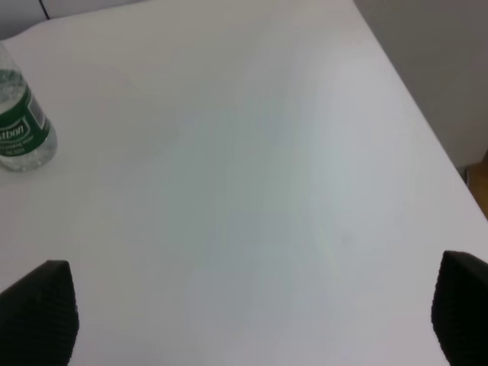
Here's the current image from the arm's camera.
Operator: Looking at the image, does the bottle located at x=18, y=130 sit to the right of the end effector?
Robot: no
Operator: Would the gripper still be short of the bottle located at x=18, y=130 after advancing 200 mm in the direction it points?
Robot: yes
